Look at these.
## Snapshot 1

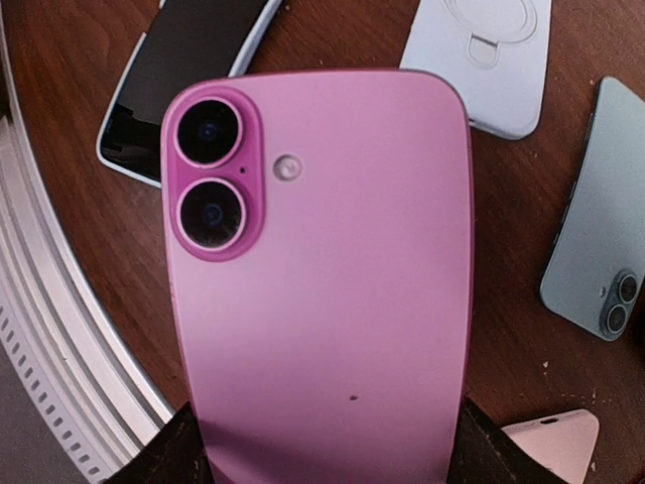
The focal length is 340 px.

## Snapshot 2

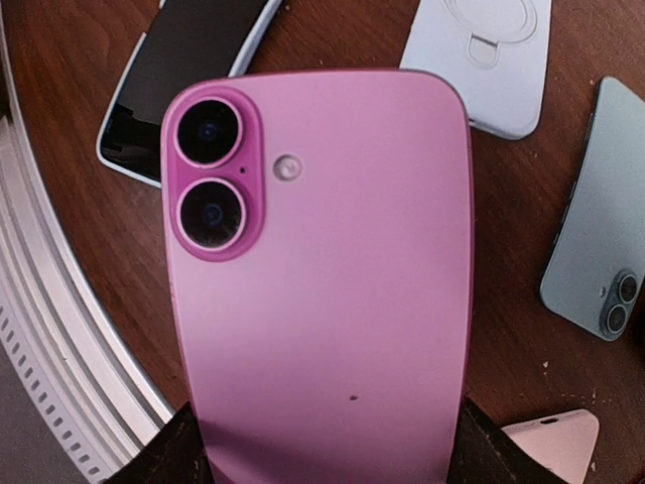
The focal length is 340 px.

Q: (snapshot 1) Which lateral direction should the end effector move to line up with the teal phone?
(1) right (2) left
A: 1
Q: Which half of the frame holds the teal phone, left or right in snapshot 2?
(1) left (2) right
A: 2
